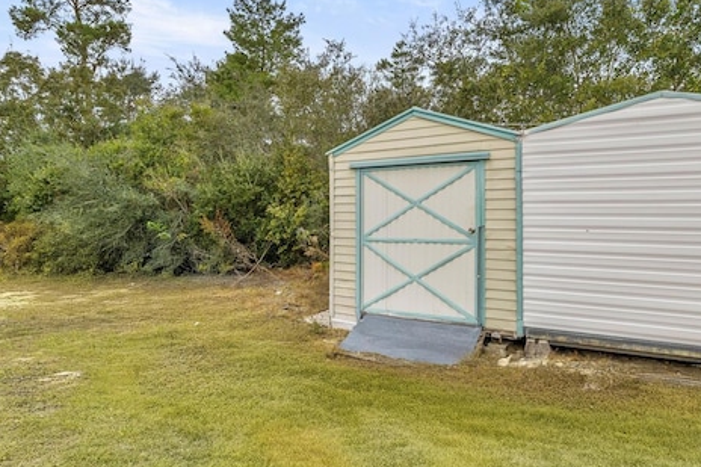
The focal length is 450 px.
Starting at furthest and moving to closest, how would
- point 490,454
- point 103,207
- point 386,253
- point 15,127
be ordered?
point 15,127 → point 103,207 → point 386,253 → point 490,454

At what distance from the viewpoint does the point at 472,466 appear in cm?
230

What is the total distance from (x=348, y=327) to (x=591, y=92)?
681cm

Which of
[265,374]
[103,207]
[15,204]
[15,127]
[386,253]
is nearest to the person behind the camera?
[265,374]

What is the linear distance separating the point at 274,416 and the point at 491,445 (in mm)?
1368

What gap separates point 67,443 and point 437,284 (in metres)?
3.08

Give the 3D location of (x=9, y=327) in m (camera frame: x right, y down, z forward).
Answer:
(-3.97, 1.08, 5.62)

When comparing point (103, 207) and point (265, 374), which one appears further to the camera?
point (103, 207)

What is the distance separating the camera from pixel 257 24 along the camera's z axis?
1666cm

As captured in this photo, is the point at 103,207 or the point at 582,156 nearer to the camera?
the point at 582,156

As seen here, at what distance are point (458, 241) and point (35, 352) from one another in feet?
13.7

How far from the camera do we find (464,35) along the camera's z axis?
10340 mm

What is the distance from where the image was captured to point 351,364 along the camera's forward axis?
4.01 meters

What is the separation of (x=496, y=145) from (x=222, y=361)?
317 cm

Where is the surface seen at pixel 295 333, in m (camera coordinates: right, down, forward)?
(-0.59, 1.09, 5.05)

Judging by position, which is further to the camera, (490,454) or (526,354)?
(526,354)

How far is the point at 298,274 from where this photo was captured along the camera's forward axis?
804 centimetres

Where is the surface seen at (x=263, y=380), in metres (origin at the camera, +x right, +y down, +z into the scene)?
(-0.67, 1.16, 3.69)

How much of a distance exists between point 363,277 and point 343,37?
8221 millimetres

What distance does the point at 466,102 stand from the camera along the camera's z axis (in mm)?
9854

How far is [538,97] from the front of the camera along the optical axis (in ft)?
30.5

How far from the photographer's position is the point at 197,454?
2.57 metres

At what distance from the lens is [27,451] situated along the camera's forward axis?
2.69m
